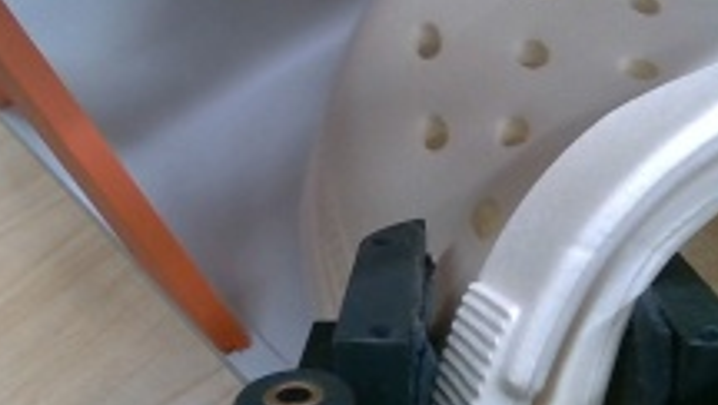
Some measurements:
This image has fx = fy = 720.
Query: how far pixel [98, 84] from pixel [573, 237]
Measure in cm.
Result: 18.9 cm.
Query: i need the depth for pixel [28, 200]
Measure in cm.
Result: 22.0 cm.
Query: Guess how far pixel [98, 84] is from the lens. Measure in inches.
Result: 9.1 in.
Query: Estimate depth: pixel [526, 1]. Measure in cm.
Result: 14.1 cm.
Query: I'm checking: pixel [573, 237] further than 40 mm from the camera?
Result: Yes.
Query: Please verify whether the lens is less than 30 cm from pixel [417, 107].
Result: Yes.
